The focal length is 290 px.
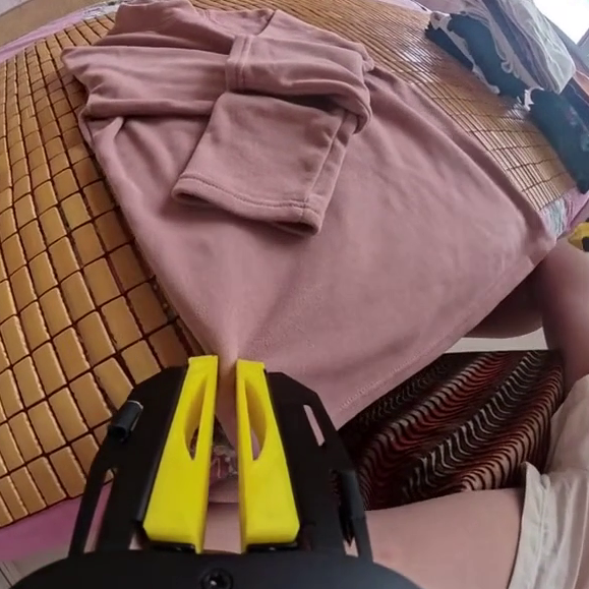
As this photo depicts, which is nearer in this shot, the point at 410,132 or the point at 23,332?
the point at 23,332

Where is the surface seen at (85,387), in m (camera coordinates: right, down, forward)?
(-0.155, 0.064, 0.168)

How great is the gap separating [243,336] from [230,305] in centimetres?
2.4

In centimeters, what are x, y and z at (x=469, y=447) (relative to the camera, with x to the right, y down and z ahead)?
(23.2, 17.3, 29.9)

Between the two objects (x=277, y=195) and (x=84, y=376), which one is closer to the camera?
(x=84, y=376)

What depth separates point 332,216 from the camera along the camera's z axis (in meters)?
0.260

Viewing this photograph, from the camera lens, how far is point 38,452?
0.138 meters

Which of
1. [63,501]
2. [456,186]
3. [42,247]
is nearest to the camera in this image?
[63,501]

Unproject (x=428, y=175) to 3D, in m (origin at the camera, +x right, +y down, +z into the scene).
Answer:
(0.166, -0.148, 0.329)

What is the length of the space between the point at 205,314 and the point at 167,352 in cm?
4.2

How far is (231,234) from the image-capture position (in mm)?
230

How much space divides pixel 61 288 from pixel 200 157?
0.567 ft

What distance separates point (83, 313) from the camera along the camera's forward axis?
187 mm

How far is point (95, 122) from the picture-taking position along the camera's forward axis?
0.244 meters

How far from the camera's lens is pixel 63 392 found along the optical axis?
0.161 metres

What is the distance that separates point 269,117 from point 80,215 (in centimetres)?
21.7

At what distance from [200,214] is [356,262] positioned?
13.6 centimetres

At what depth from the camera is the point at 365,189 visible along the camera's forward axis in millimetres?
284

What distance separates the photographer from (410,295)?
0.854 feet

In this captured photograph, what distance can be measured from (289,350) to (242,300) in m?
0.051

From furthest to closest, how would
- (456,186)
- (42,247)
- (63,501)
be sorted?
(456,186), (42,247), (63,501)

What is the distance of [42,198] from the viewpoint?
8.34 inches

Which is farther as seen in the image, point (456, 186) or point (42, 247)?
point (456, 186)
